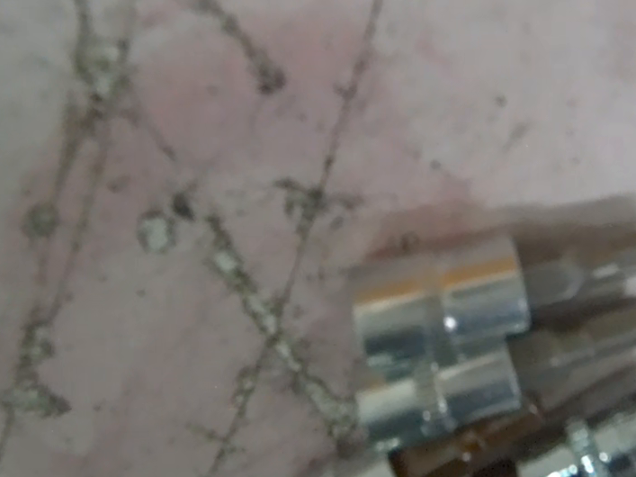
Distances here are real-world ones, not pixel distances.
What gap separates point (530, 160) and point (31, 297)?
0.059 m

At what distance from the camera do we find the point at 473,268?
0.060 m

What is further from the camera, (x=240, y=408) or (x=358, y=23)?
(x=240, y=408)

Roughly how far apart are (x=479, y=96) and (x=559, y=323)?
0.026m

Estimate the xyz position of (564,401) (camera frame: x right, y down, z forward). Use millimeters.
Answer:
(31, 19, 71)

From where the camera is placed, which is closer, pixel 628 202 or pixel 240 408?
pixel 628 202

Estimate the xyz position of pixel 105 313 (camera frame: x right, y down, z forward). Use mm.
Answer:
(-24, 8, 77)

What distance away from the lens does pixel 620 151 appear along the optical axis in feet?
0.192

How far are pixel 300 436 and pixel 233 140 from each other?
0.132ft

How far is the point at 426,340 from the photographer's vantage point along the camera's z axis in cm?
6.2

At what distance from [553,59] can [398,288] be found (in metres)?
0.026

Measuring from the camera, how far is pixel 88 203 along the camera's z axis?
6.9 centimetres

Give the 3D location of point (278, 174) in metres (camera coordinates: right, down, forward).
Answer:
(-0.004, -0.006, 0.065)

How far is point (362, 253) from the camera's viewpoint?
6.8 centimetres

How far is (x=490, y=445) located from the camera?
2.81 inches

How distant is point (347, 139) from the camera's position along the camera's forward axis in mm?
62

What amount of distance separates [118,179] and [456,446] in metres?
0.048

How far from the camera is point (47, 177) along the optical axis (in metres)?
0.068

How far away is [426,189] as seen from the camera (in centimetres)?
6.4

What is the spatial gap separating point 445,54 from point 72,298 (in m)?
0.050
